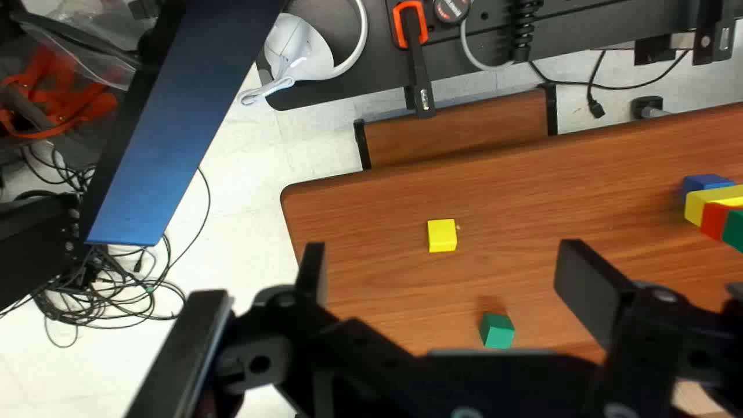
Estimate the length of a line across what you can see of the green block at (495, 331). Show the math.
True size ≈ 4.2 cm
Endpoints: (479, 329), (514, 334)
Size in pixels = √((514 - 479)² + (334 - 329)²) = 35 px
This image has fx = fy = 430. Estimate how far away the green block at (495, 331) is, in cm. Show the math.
Depth = focal length · true size / size in pixels = 430 · 4.2 / 35 = 51.6 cm
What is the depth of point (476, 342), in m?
0.56
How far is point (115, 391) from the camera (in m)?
1.70
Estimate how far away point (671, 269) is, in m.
0.51
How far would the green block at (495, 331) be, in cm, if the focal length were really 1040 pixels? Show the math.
Depth = focal length · true size / size in pixels = 1040 · 4.2 / 35 = 124.8 cm
